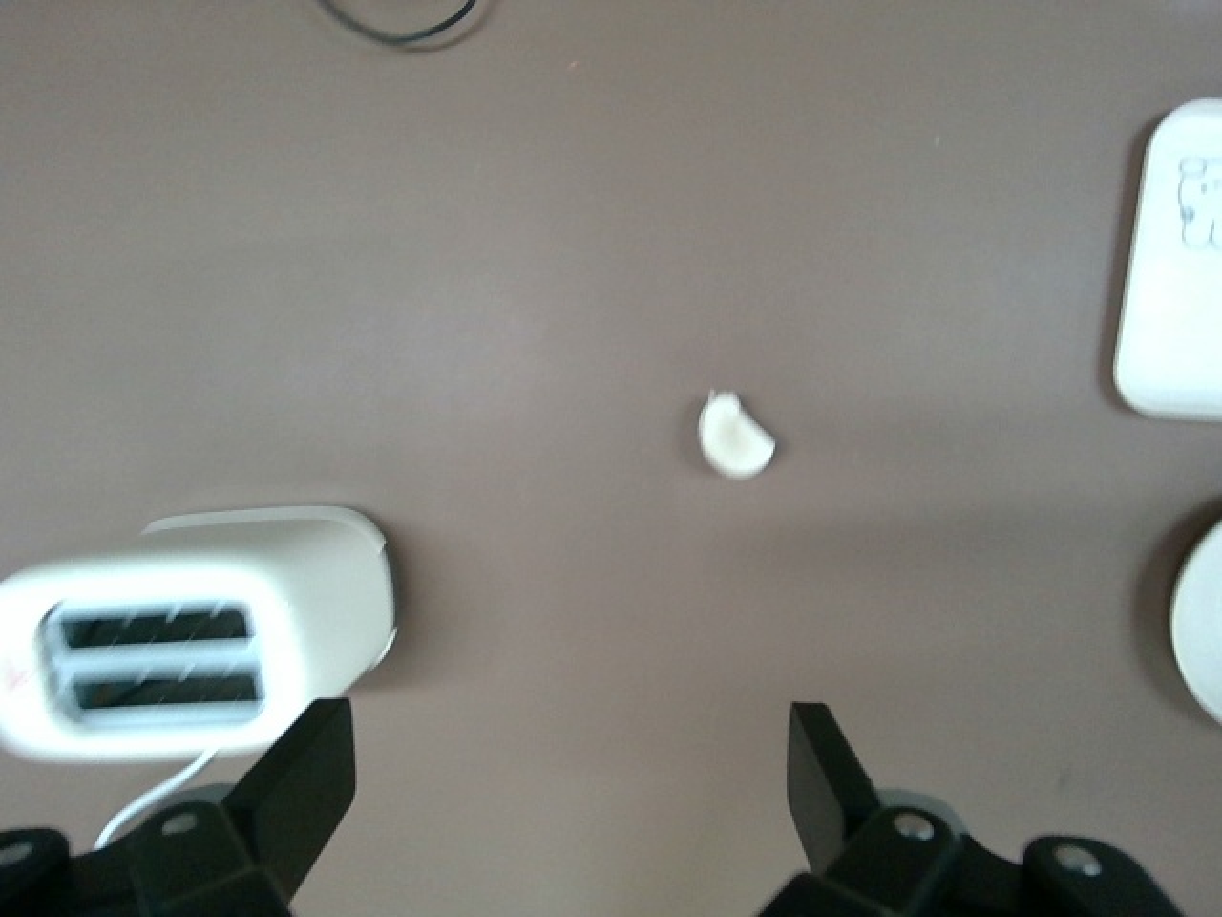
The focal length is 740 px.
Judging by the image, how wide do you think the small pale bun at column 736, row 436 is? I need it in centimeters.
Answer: 4.8
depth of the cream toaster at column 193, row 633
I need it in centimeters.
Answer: 47.4
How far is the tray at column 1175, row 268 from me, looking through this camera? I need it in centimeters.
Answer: 54.1
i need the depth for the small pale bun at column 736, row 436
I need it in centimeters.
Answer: 57.3
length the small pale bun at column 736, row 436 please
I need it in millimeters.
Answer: 68
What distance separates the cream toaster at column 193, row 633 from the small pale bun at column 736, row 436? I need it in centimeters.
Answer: 40.0
